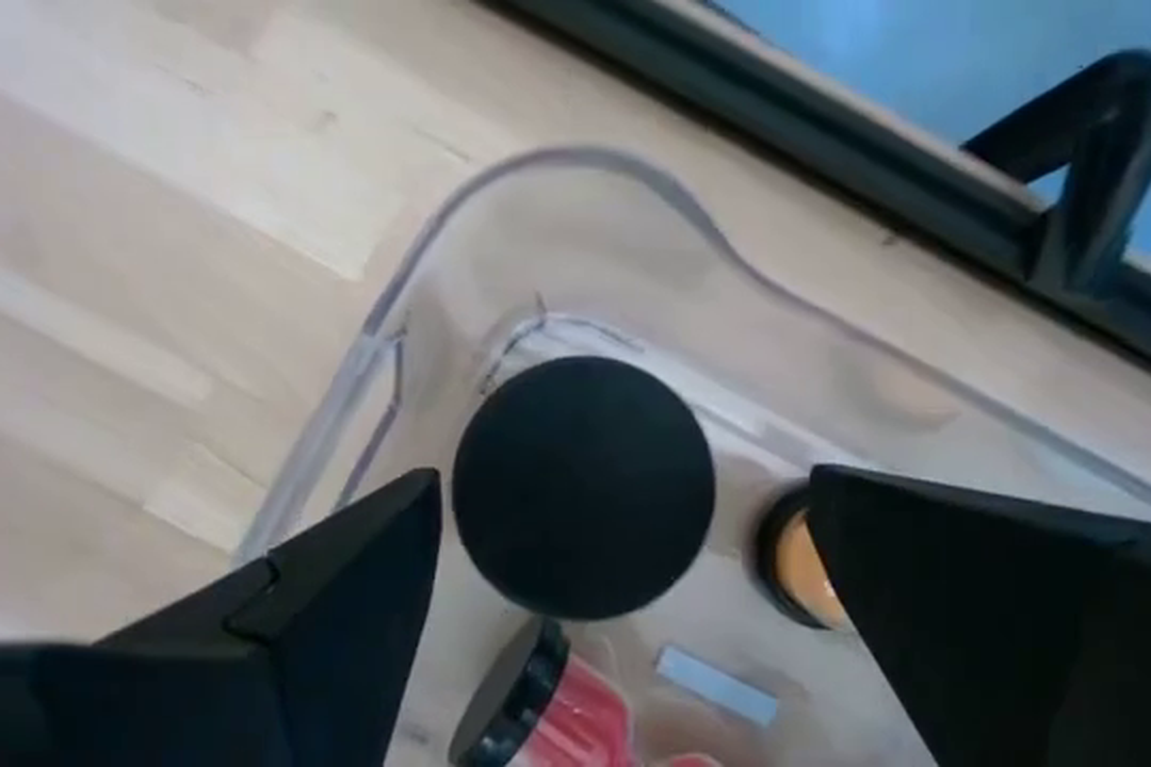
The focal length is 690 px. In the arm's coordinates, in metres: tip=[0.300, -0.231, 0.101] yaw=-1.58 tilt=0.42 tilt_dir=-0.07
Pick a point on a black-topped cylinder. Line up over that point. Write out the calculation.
Black-topped cylinder: at (582, 484)
Spot straight below the gripper: (630, 494)
Offset right in the picture ≈ -0.008 m
Offset up in the picture ≈ 0.002 m
Picture right, in the arm's axes = (cos(yaw), sin(yaw)) = (cos(-1.58), sin(-1.58)) = (-0.009, -1.000)
Picture up, in the arm's axes = (-sin(yaw), cos(yaw)) = (1.000, -0.009)
Move = offset right × picture right + offset up × picture up = -0.008 × (-0.009, -1.000) + 0.002 × (1.000, -0.009) = (0.002, 0.008) m
New position = tip + move = (0.300, -0.231) + (0.002, 0.008) = (0.302, -0.223) m
Length of the move = √(0.002² + 0.008²) = 0.008 m
Lined up before moving (within 0.02 m)? 0.008 < 0.02, so yes
